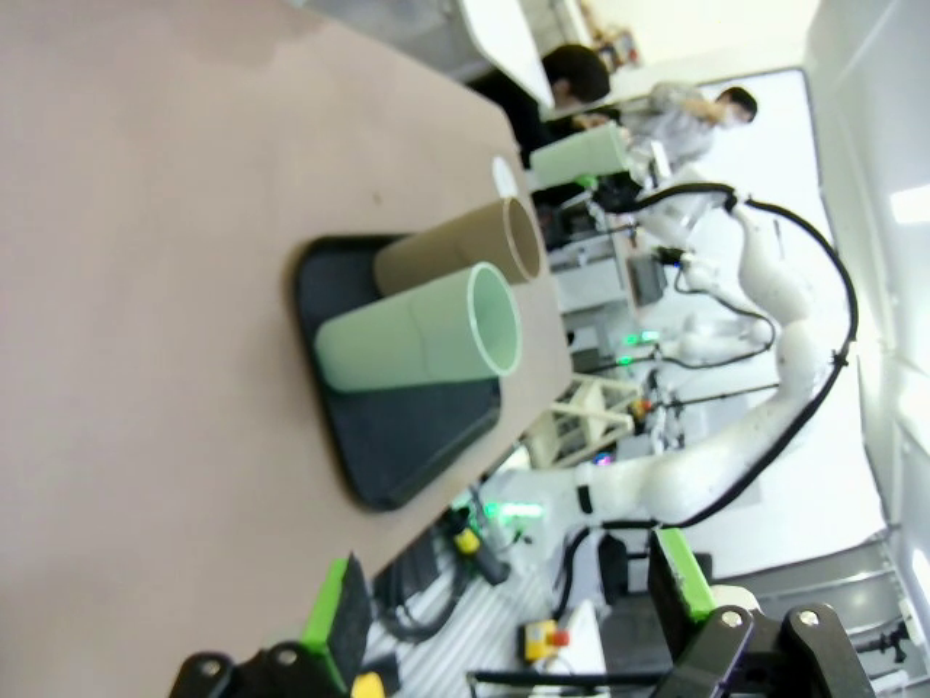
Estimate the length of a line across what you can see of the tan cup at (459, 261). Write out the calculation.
Physical span ≈ 17.1 cm
Endpoints: (381, 293), (535, 231)
Span in the image = √((535 − 381)² + (293 − 231)²) = 166 px
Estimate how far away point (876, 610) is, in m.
2.42
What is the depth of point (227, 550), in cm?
32.6
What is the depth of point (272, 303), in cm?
41.2
